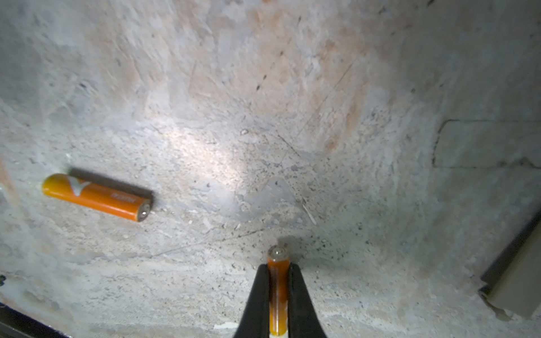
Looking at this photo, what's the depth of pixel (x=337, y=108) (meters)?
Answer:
0.075
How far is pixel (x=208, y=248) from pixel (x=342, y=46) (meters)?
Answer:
0.105
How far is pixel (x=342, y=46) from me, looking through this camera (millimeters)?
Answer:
68
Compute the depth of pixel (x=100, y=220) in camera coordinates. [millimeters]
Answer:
98
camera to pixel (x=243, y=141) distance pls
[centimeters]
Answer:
8.1
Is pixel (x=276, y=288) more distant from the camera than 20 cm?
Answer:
Nope
